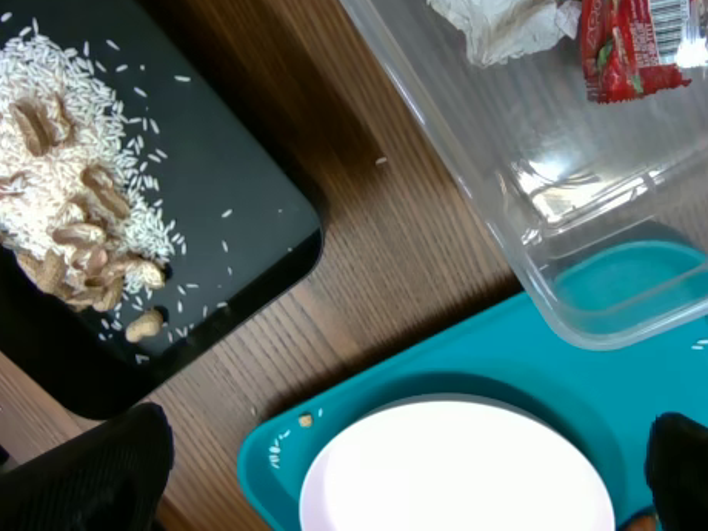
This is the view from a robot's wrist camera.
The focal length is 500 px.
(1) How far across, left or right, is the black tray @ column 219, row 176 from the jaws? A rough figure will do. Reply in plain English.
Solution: 10 cm to the left.
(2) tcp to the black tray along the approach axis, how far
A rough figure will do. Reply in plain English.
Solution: The black tray is 18 cm ahead.
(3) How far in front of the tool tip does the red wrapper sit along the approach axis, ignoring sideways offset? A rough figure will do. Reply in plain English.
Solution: Looks like 15 cm.
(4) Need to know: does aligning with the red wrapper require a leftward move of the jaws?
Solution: No.
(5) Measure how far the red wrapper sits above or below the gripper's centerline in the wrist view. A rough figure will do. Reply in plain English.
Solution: Offset is 7 cm up.
